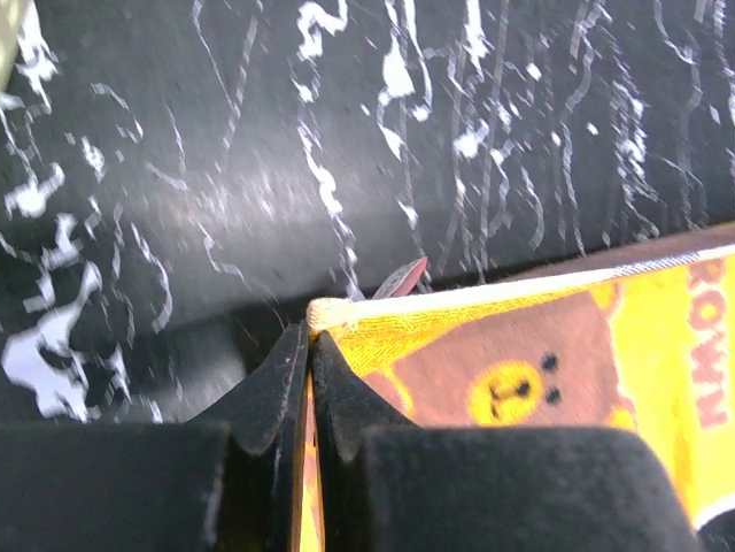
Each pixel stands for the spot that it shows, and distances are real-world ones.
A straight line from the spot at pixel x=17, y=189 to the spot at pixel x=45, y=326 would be 5cm long.
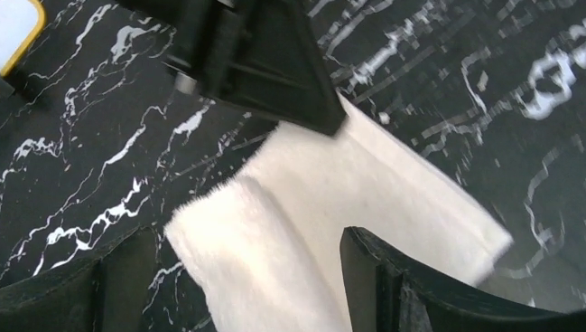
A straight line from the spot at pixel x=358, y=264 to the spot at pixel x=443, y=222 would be 14cm long.
